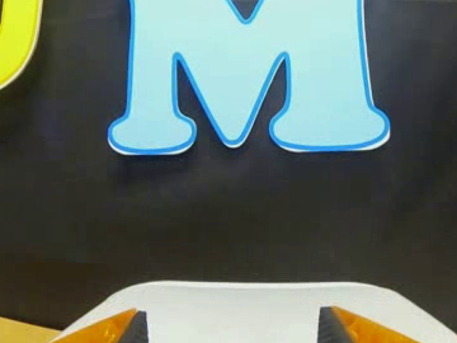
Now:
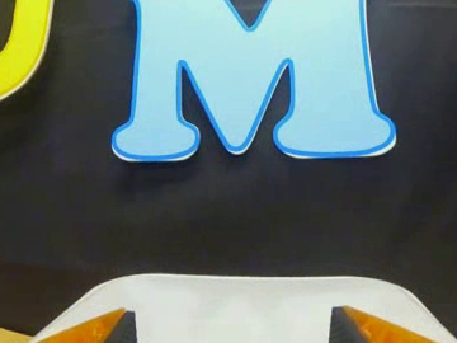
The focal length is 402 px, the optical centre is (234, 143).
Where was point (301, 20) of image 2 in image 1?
[298, 13]
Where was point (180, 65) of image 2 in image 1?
[176, 57]
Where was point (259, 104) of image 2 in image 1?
[255, 98]
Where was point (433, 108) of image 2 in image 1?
[427, 102]
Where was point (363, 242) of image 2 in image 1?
[355, 231]
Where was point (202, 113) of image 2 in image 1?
[198, 107]
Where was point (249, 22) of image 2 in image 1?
[245, 13]
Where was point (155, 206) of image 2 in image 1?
[152, 198]
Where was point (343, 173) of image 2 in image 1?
[337, 166]
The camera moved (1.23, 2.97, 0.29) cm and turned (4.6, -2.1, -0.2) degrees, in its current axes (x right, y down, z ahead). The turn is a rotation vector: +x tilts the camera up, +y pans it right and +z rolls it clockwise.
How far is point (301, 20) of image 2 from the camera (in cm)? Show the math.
In image 1: (298, 13)
Lens distortion: too large to triangulate
Depth by eye ~ 45.3 cm
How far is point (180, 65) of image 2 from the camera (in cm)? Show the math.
In image 1: (176, 57)
Lens distortion: too large to triangulate
Depth by eye ~ 46.9 cm
